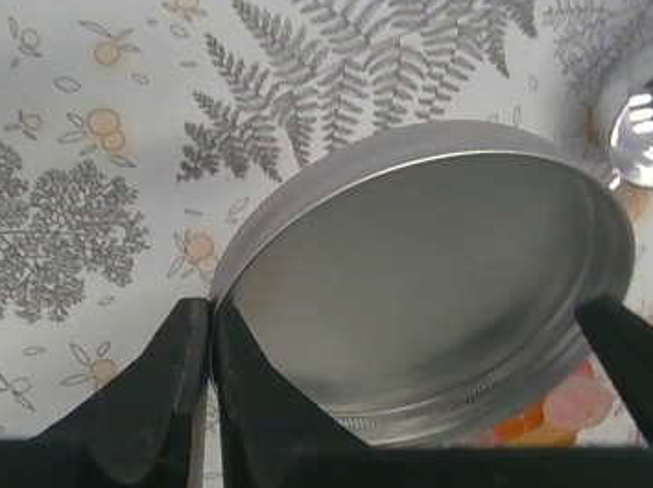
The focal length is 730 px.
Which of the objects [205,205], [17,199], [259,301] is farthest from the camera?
[205,205]

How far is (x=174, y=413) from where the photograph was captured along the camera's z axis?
8.8 centimetres

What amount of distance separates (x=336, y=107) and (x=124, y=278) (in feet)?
0.342

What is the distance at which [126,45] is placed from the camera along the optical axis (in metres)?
0.245

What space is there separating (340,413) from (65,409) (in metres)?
0.144

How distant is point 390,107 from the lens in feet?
0.950

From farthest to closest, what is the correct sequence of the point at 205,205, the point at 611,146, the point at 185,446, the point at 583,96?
1. the point at 583,96
2. the point at 611,146
3. the point at 205,205
4. the point at 185,446

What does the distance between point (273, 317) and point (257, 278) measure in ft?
0.042

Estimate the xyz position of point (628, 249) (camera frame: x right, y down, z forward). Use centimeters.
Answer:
(5.8, 0.1, 15.1)

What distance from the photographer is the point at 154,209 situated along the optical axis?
0.264 metres

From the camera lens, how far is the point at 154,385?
0.318 ft

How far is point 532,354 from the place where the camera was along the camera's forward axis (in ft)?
0.561

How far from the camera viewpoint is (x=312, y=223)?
5.38 inches

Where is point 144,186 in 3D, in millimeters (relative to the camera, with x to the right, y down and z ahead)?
(-67, -21, 261)

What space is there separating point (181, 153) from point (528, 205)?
149 mm

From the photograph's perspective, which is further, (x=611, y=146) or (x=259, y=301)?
(x=611, y=146)

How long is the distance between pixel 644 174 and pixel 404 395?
0.586ft

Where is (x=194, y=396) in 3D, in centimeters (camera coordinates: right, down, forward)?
(-1.8, 2.1, 9.7)

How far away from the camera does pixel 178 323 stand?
0.420ft

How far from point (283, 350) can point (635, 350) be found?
0.230 ft

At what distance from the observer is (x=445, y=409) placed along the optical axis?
17.6cm

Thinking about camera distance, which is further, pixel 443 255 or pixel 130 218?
pixel 130 218

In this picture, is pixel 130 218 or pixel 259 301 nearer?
pixel 259 301
